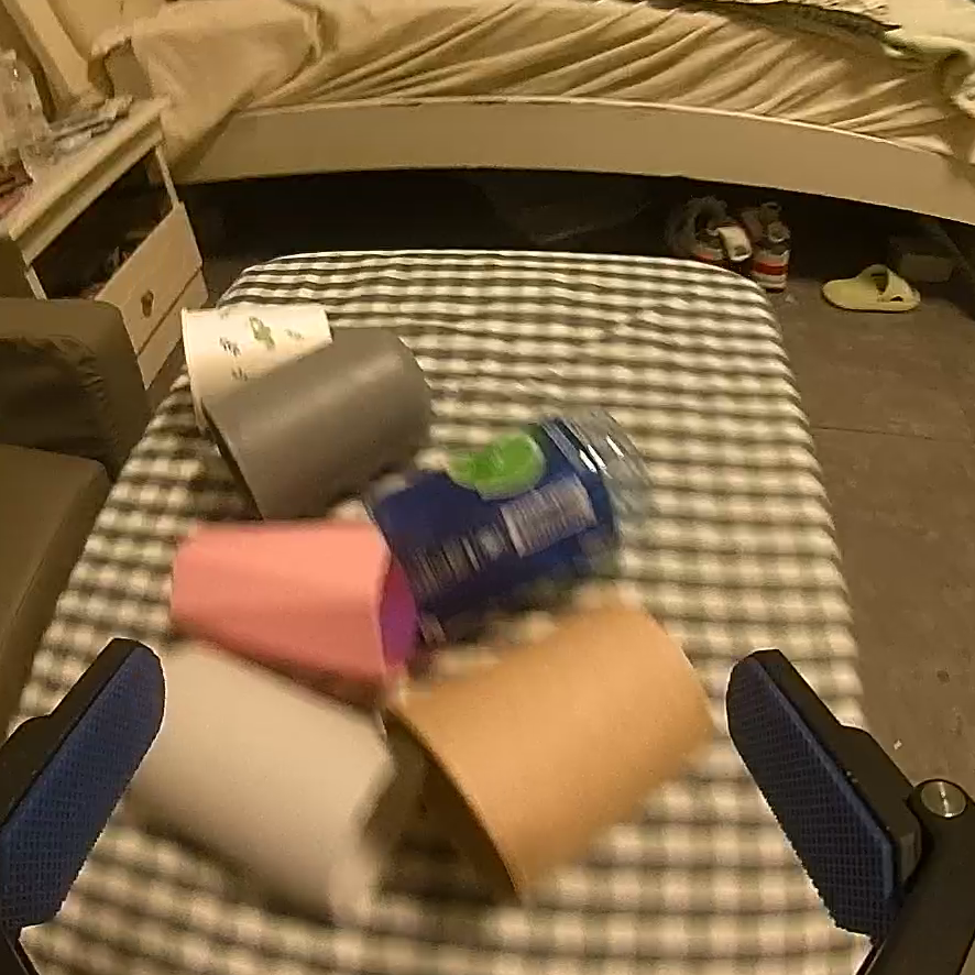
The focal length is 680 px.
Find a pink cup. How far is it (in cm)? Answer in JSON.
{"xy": [285, 599], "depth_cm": 24.5}
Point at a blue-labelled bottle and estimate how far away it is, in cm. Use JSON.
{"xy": [505, 527], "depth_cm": 25.6}
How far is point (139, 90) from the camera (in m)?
1.118
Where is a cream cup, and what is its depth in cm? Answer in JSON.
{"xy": [261, 775], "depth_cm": 18.9}
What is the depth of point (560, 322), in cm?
42.4
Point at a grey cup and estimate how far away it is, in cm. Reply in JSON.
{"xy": [329, 417], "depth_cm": 31.0}
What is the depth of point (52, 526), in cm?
61.4
